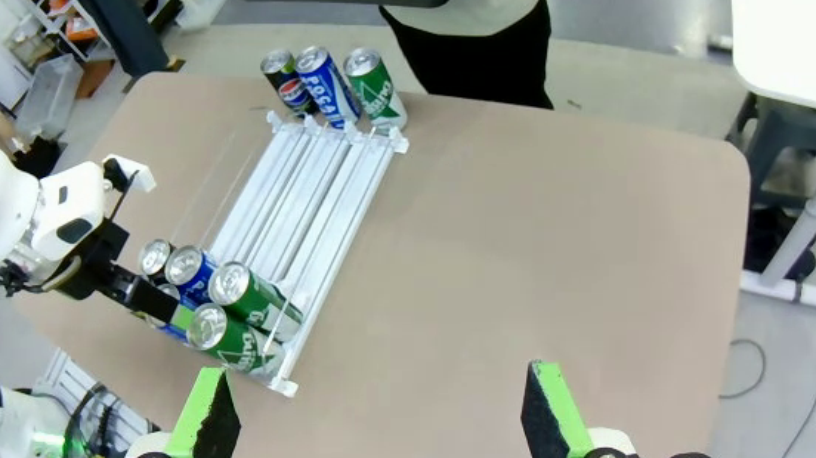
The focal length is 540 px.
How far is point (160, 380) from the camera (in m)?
0.683
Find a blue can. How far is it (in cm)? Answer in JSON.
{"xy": [188, 271], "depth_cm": 57.3}
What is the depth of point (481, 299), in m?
0.603
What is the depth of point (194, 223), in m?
0.811
